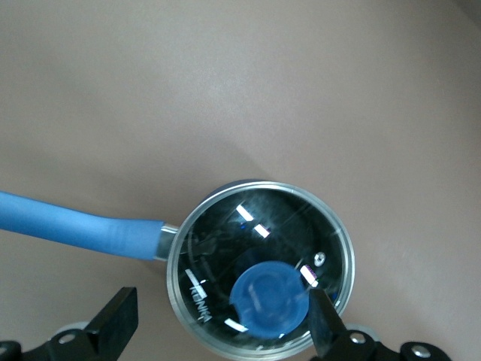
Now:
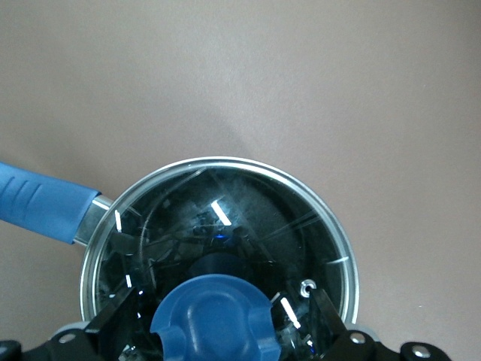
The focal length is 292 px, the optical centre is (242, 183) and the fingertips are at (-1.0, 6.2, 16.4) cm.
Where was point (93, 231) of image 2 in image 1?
[169, 250]
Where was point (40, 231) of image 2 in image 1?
[134, 256]
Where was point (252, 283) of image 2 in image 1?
[284, 262]
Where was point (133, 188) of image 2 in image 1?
[190, 216]
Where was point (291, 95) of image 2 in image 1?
[281, 115]
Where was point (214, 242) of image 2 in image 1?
[249, 239]
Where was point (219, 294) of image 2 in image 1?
[267, 274]
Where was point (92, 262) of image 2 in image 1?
[173, 270]
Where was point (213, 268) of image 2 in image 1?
[253, 256]
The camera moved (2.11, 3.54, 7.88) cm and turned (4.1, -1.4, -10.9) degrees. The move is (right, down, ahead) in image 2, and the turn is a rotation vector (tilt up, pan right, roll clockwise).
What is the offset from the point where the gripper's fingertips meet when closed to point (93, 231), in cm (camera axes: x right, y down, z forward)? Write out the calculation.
Match in image 1: (169, 250)
Lens distortion: small
Without the rotation = (169, 250) rotated by (-4.1, 1.4, 10.9) degrees = (162, 257)
Shift in x = 162 − 93 = 69 px
Pixels from centre = 162 − 242 = -80 px
Depth = (focal length × move right − pixels from centre × move ahead) / shift = (292 × 2.11 − (-80) × 7.88) / 69 = (616.12 − (-630.4)) / 69 = 1246.52 / 69 = 18.1 cm
Right of the camera = (x − centre x) × depth / focal length = (93 − 242) × 18.1 / 292 = -9.2 cm
Down from the camera = (y − centre y) × depth / focal length = (231 − 183) × 18.1 / 292 = 3.0 cm
Offset = (right, down, depth) − fingertips = (-9.2, 3.0, 18.1) − (-1.0, 6.2, 16.4) = (-8.2, -3.2, 1.7) cm
If I closed now, would that point be between the fingertips? no
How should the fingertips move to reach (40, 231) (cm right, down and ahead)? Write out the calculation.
Match in image 1: (134, 256)
Lens distortion: small
Without the rotation = (134, 256) rotated by (-4.1, 1.4, 10.9) degrees = (126, 256)
Shift in x = 126 − 40 = 86 px
Pixels from centre = 126 − 242 = -116 px
Depth = (focal length × move right − pixels from centre × move ahead) / shift = (292 × 2.11 − (-116) × 7.88) / 86 = (616.12 − (-914.08)) / 86 = 1530.2 / 86 = 17.8 cm
Right of the camera = (x − centre x) × depth / focal length = (40 − 242) × 17.8 / 292 = -12.3 cm
Down from the camera = (y − centre y) × depth / focal length = (231 − 183) × 17.8 / 292 = 2.9 cm
Offset = (right, down, depth) − fingertips = (-12.3, 2.9, 17.8) − (-1.0, 6.2, 16.4) = (-11.3, -3.3, 1.4) cm
If I closed now, would that point be between the fingertips? no
